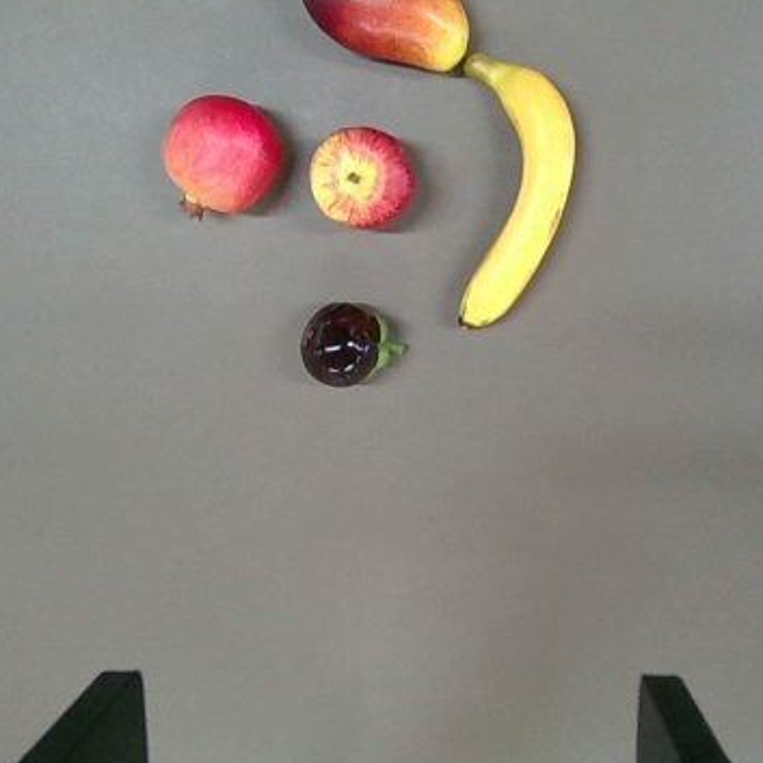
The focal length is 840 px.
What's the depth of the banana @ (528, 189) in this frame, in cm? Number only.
58.1
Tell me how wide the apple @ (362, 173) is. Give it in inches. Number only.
2.7
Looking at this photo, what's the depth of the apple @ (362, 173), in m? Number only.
0.560
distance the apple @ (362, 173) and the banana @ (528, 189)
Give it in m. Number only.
0.115
